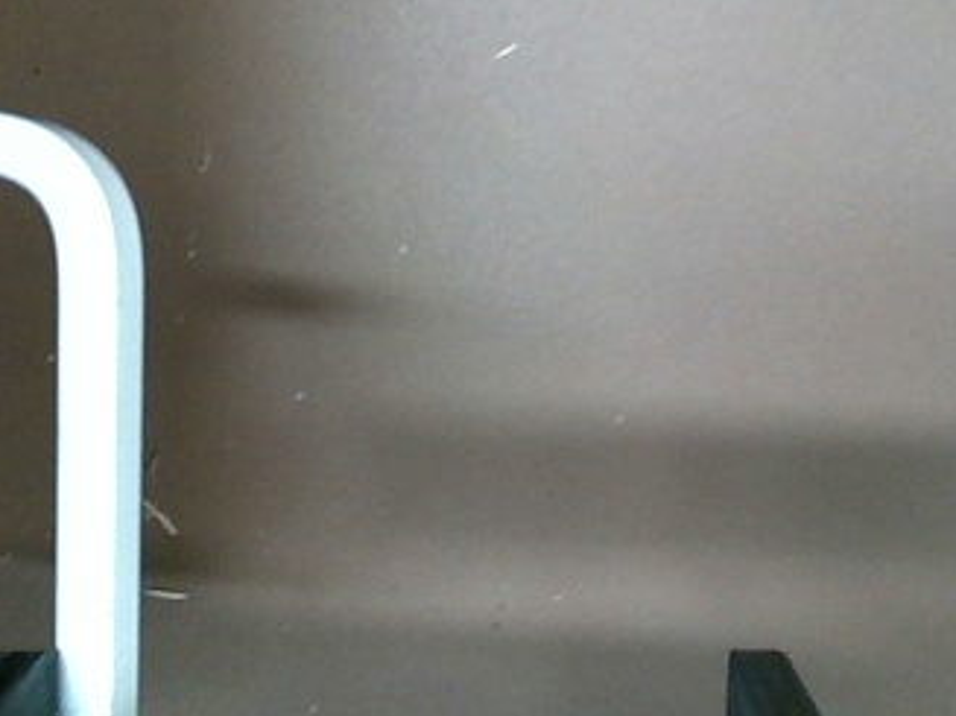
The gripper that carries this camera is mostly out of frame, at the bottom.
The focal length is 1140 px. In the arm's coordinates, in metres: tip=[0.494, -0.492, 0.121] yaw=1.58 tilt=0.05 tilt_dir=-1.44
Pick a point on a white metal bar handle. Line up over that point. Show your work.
White metal bar handle: pixel (77, 188)
Where the gripper would land: (462, 452)
Gap right in the picture ≈ -0.037 m
Gap up in the picture ≈ 0.073 m
Picture right, in the arm's axes = (cos(yaw), sin(yaw)) = (cos(1.58), sin(1.58)) = (-0.009, 1.000)
Picture up, in the arm's axes = (-sin(yaw), cos(yaw)) = (-1.000, -0.009)
Move = gap right * picture right + gap up * picture up = -0.037 * (-0.009, 1.000) + 0.073 * (-1.000, -0.009) = (-0.073, -0.038) m
Target = tip + move = (0.494, -0.492) + (-0.073, -0.038) = (0.421, -0.530) m
Distance to move = sqrt((-0.073)^2 + (-0.038)^2) = 0.082 m
Lined up already (within 0.02 m)? 0.082 >= 0.02, so no
